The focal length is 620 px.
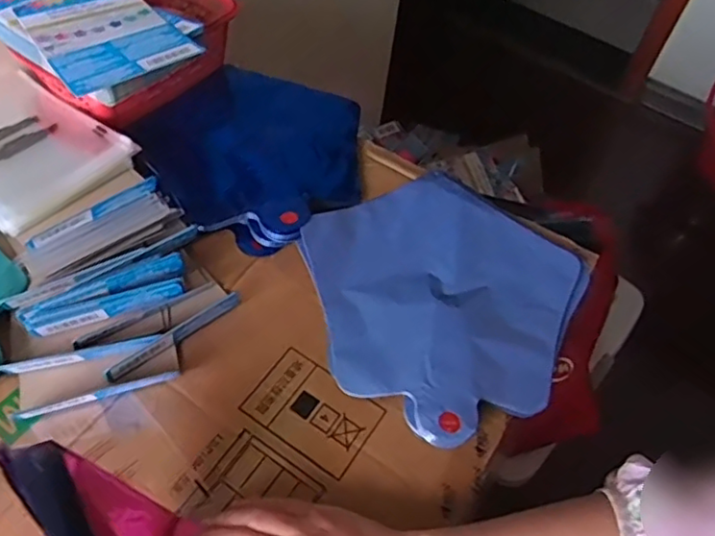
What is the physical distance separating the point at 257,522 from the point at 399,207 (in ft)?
1.02

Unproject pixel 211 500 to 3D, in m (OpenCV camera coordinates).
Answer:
(-0.099, 0.159, 0.417)

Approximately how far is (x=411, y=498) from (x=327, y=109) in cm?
40.3

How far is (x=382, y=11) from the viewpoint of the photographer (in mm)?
1415

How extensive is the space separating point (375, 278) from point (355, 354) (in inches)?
3.05

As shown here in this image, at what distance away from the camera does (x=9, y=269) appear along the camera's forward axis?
0.48 m

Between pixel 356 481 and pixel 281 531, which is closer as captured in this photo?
pixel 281 531

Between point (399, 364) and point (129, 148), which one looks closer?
point (399, 364)

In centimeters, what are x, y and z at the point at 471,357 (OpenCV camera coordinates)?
(8.9, 7.1, 49.2)

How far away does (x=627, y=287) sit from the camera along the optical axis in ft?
3.79

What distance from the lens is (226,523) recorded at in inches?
15.09

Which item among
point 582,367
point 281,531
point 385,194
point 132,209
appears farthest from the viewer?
point 582,367

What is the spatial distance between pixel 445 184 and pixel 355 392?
0.807 ft

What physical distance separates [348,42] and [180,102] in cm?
93.2

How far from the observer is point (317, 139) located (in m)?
0.61

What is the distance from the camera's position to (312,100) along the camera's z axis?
674mm

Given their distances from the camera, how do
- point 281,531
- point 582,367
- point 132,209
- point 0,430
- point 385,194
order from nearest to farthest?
point 281,531 < point 0,430 < point 132,209 < point 385,194 < point 582,367

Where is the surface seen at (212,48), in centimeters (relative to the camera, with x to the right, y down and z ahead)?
(-16.3, -24.8, 69.3)

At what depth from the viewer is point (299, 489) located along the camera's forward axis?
1.414 feet

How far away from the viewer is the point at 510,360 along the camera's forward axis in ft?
1.65

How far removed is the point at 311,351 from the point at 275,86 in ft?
1.13

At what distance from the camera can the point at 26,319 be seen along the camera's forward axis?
17.76 inches

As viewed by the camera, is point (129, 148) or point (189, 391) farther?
point (129, 148)
